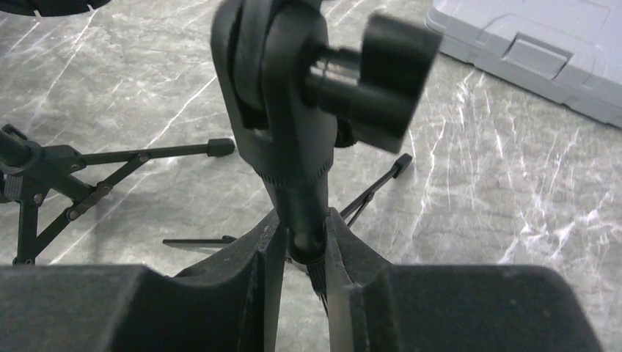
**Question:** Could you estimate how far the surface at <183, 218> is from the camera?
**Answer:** That's 24.2 centimetres.

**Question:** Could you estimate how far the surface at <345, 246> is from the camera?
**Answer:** That's 9.6 centimetres.

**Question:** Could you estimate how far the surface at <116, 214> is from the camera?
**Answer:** That's 24.4 centimetres.

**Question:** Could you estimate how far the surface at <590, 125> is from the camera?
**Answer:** That's 27.1 centimetres.

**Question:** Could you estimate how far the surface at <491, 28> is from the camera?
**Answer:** That's 26.3 centimetres.

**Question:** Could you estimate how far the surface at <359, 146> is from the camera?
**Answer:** That's 26.7 centimetres.

